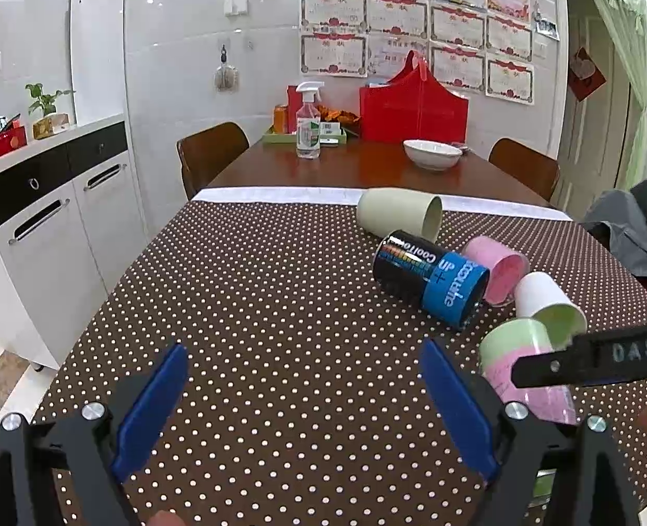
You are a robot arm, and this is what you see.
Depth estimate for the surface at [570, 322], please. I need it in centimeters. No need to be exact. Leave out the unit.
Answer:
23
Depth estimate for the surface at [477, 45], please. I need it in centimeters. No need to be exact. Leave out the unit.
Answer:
106
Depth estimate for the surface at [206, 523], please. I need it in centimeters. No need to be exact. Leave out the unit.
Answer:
14
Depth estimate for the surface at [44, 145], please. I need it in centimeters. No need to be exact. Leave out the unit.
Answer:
73
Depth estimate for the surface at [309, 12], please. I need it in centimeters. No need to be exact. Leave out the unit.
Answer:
102
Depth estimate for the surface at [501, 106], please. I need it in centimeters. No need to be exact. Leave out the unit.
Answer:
120
